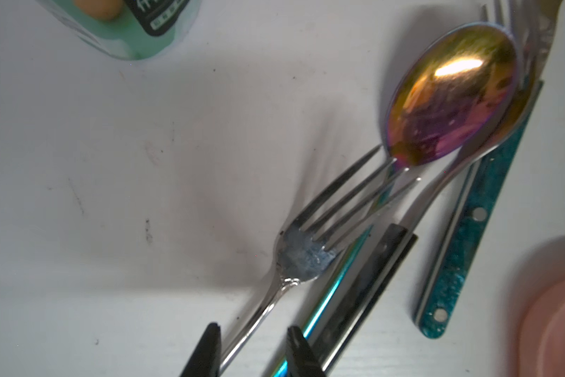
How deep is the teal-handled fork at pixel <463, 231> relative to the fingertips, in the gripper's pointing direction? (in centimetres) 2.8 centimetres
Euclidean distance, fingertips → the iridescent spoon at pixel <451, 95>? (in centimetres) 11.9 centimetres
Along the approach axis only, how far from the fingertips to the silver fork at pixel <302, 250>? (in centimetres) 3.1 centimetres
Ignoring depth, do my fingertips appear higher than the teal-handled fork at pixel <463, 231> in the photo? no
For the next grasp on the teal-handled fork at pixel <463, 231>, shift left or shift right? right
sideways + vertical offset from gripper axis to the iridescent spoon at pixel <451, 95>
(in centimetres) right 7.8 centimetres, up 8.0 centimetres
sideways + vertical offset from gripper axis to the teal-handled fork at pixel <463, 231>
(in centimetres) right 9.4 centimetres, up 2.7 centimetres
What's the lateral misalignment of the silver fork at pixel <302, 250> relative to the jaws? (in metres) right 0.023 metres
